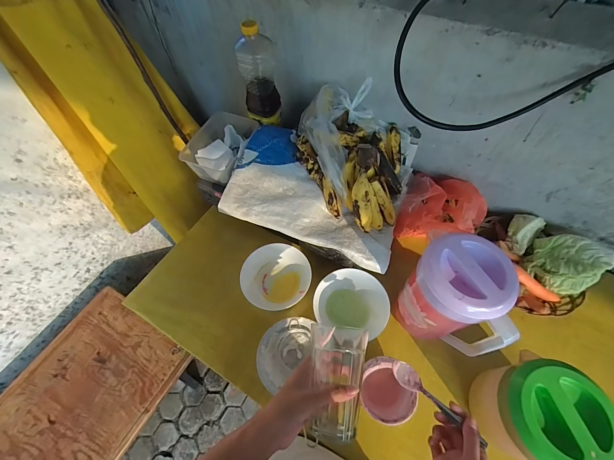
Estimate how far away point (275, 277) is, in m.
0.578
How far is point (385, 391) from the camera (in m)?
0.457
